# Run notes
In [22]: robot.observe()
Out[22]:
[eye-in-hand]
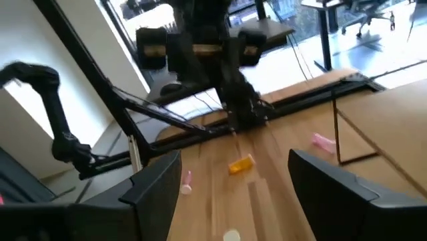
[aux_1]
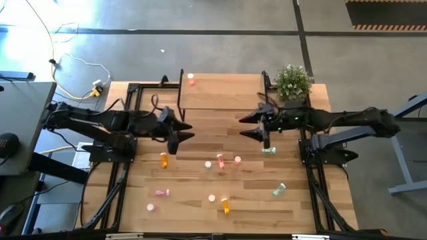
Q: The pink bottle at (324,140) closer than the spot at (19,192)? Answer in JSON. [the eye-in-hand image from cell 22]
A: {"answer": true}
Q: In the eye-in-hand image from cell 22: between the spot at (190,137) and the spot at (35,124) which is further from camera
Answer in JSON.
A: {"answer": "spot at (35,124)"}
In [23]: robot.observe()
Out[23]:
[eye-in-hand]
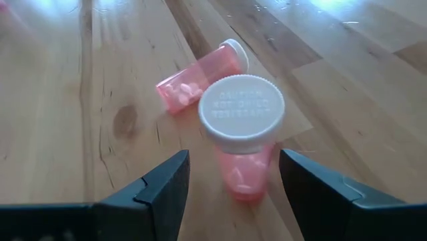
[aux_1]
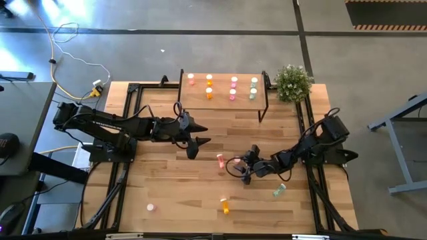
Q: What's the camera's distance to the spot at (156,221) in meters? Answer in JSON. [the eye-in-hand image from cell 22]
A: {"answer_m": 0.073}
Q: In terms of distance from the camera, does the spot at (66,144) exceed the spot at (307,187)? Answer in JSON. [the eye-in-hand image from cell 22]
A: {"answer": true}
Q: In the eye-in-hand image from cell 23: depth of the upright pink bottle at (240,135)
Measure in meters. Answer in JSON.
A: {"answer_m": 0.060}
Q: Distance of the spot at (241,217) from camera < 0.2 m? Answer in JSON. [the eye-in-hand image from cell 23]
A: {"answer": true}
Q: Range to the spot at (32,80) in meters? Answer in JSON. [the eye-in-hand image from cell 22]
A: {"answer_m": 0.640}
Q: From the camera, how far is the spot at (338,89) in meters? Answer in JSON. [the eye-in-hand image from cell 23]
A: {"answer_m": 0.144}
